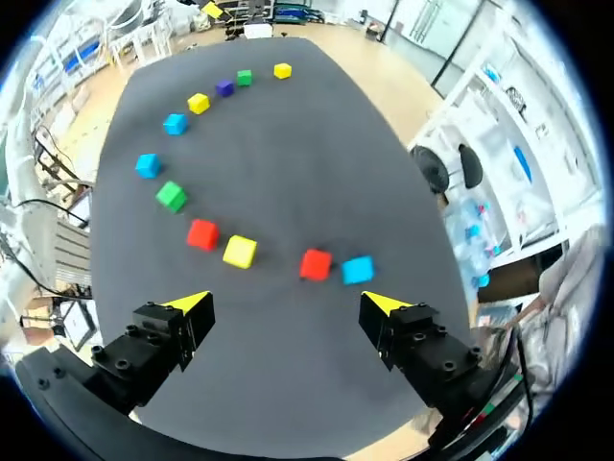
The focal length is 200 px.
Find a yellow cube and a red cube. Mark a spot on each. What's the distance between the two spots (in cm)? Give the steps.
Yellow cube: at (240, 252), depth ≈ 24.0 cm
Red cube: at (317, 263), depth ≈ 25.0 cm
Gap across the image ≈ 9.6 cm
Depth gap = 25.0 - 24.0 = 1.0 cm
Distance = sqrt(gap across the image^2 + depth gap^2) = sqrt(9.6^2 + 1.0^2) = 9.7 cm
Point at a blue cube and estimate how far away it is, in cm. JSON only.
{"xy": [359, 271], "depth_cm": 25.5}
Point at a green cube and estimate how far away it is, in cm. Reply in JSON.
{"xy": [171, 196], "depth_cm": 24.9}
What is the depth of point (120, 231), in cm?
24.6
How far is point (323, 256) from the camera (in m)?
0.254
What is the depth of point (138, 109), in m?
0.333
